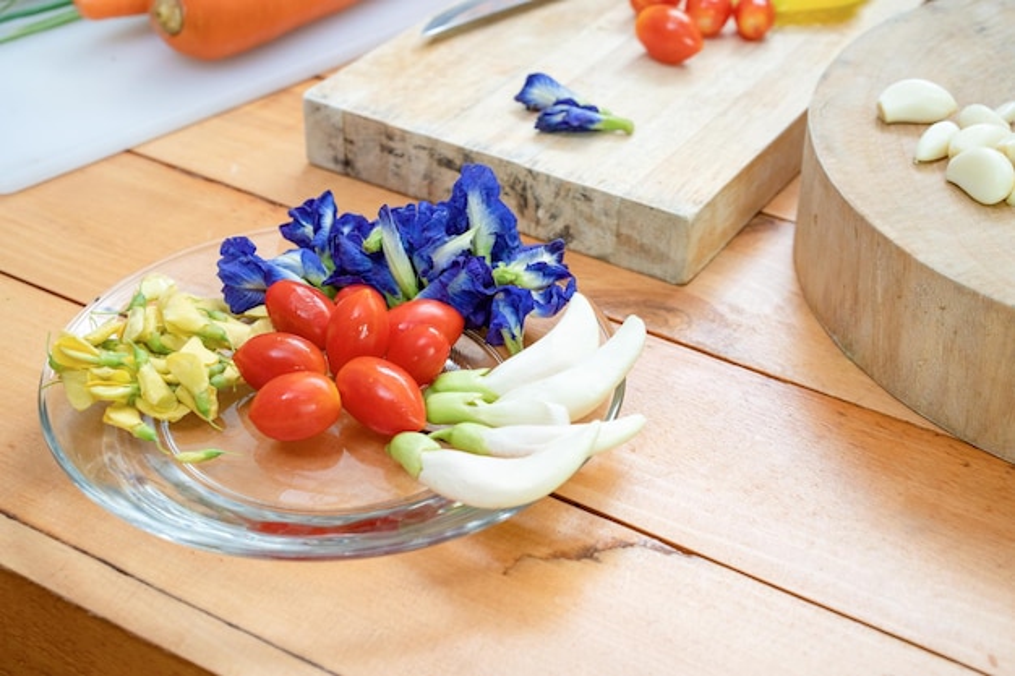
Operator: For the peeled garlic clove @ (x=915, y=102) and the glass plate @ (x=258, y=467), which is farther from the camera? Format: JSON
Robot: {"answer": "peeled garlic clove"}
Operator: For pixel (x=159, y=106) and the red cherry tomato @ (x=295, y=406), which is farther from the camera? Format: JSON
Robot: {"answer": "pixel (x=159, y=106)"}
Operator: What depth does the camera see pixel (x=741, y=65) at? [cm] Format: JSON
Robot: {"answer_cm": 113.5}
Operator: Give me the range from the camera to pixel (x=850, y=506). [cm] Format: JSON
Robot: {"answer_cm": 86.5}
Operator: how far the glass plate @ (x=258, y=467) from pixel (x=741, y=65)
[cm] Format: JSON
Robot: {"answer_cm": 41.6}
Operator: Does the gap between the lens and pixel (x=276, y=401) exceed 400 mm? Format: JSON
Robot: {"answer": true}
